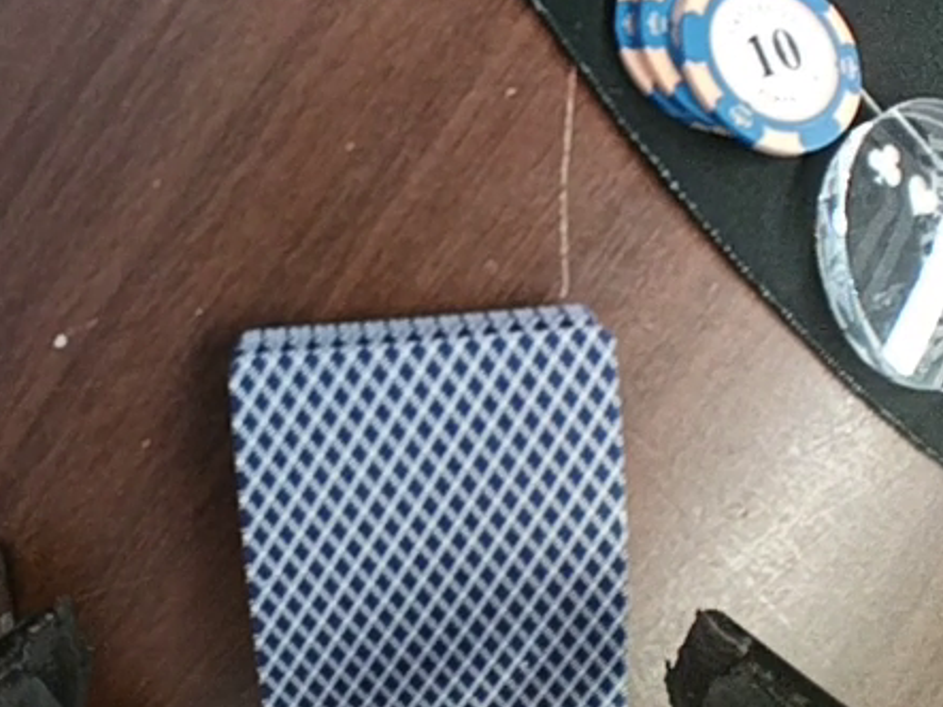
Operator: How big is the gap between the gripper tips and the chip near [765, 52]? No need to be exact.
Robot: That's about 5 in.
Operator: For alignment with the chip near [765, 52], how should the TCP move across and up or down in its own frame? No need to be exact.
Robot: Move 3 in to the right and 3 in up.
